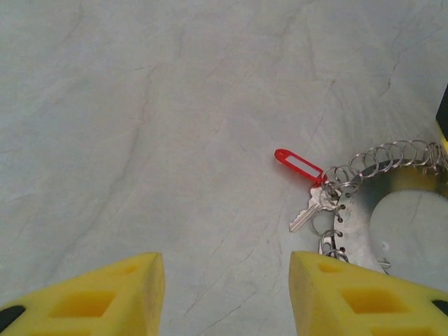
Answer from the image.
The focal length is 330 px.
Prompt: Estimate the left/right move needed to align the gripper with the red-tagged key at (309, 208). Use centimetres.
Response: right by 7.1

Prompt: Along the approach direction, how far must the gripper still advance to reach the red-tagged key at (309, 208)? Use centimetres. Leave out the unit.
Response: 15.1

